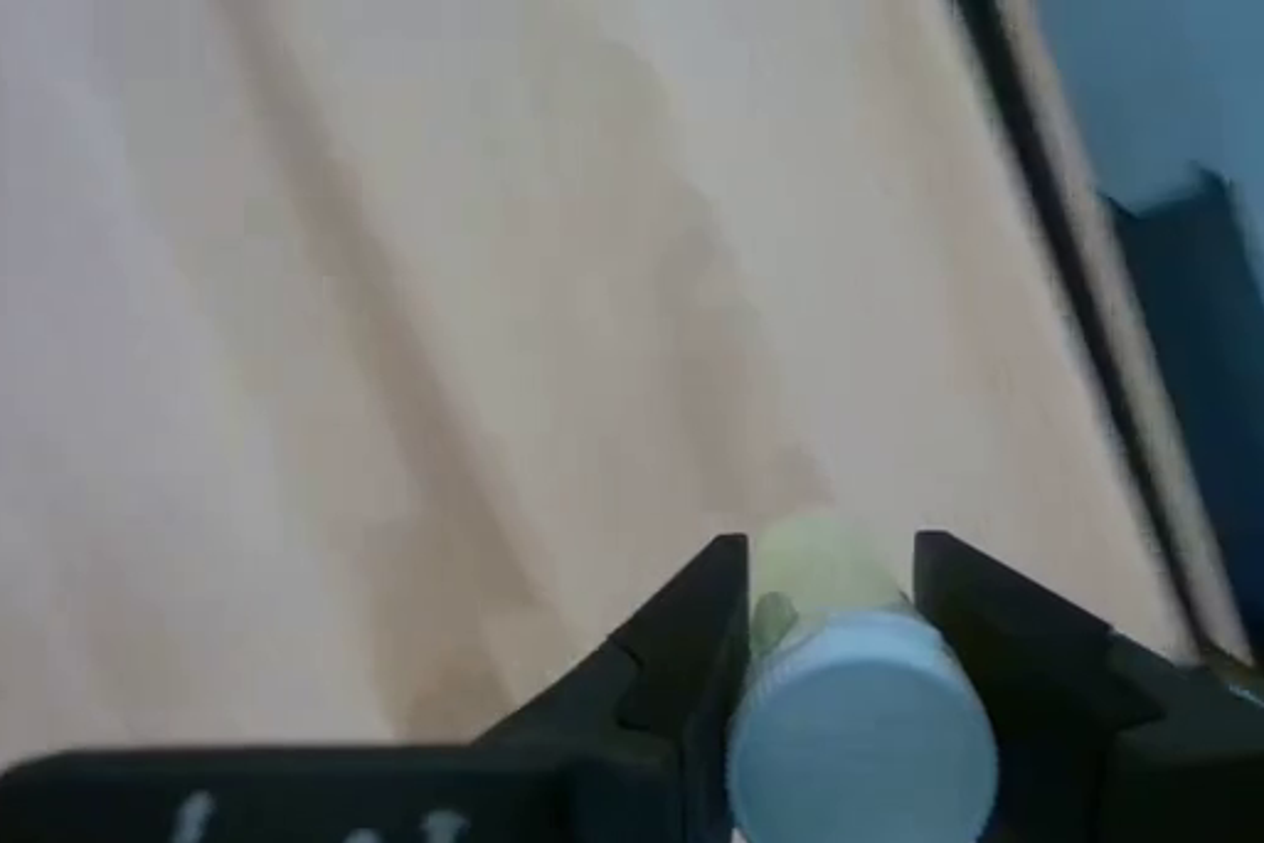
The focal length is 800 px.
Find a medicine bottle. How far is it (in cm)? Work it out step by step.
Location: (858, 716)
Edges: (740, 698), (979, 698)
Size in pixels = 979 − 740 = 239 px
True size ≈ 2.2 cm
Distance = focal length × true size ÷ size in pixels = 800 × 2.2 ÷ 239 = 7.4 cm
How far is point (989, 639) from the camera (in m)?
0.080
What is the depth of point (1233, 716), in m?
0.060
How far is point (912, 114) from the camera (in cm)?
25.3
